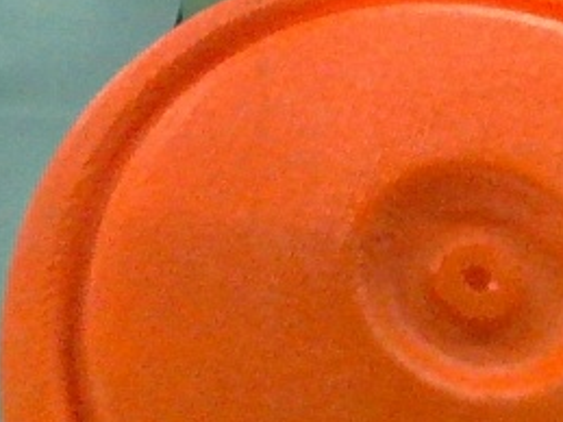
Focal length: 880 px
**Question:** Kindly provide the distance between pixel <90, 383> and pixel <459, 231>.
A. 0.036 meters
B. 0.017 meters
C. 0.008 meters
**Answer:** A. 0.036 meters

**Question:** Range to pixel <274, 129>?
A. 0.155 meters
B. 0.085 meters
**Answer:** B. 0.085 meters

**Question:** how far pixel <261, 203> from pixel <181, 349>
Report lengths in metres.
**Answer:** 0.015 meters.

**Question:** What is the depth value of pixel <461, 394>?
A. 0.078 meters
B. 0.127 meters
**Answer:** A. 0.078 meters

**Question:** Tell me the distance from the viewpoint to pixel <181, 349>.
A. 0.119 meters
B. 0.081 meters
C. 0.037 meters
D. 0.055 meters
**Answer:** B. 0.081 meters

